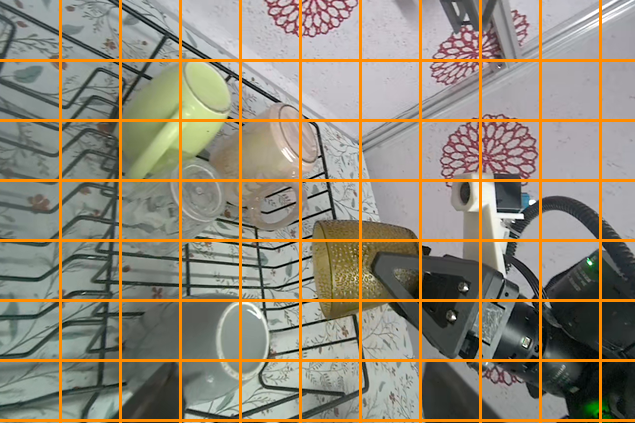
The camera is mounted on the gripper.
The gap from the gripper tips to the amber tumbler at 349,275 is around 14.7 cm.
